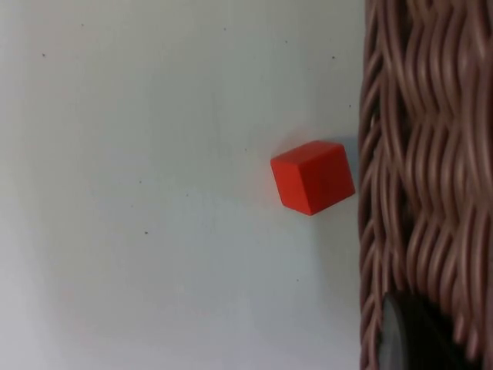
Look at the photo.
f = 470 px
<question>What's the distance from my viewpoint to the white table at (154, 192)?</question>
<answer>Somewhere near 232 mm.</answer>
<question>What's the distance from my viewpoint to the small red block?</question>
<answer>Somewhere near 235 mm.</answer>
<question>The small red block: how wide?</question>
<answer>40 mm wide.</answer>
